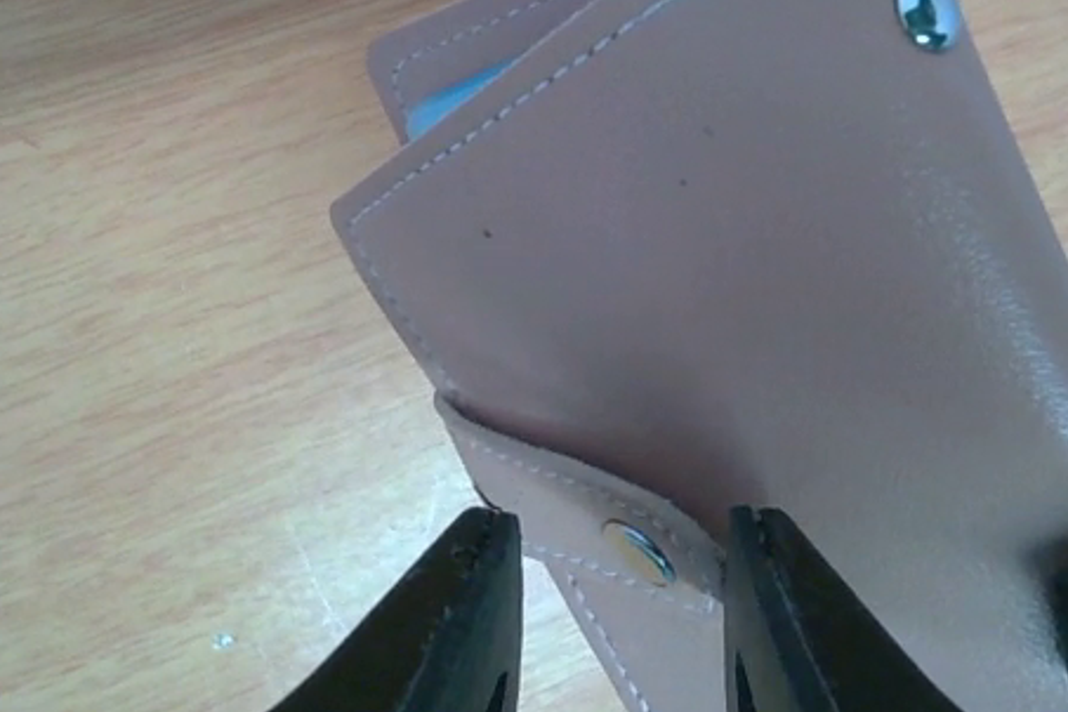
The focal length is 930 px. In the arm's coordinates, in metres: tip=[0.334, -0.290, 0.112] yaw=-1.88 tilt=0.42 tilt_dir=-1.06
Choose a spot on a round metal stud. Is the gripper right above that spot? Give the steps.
Round metal stud: at (932, 20)
Going straight down, the gripper lands at: (607, 530)
Error right in the image ≈ 0.019 m
Error up in the image ≈ 0.053 m
Image right, in the arm's axes = (cos(yaw), sin(yaw)) = (cos(-1.88), sin(-1.88)) = (-0.304, -0.953)
Image up, in the arm's axes = (-sin(yaw), cos(yaw)) = (0.953, -0.304)
Move = error right * image right + error up * image up = 0.019 * (-0.304, -0.953) + 0.053 * (0.953, -0.304) = (0.045, -0.034) m
Target = tip + move = (0.334, -0.290) + (0.045, -0.034) = (0.379, -0.324) m
Distance to move = sqrt(0.045^2 + (-0.034)^2) = 0.056 m
Lined up (within 0.02 m)? 0.056 >= 0.02, so no
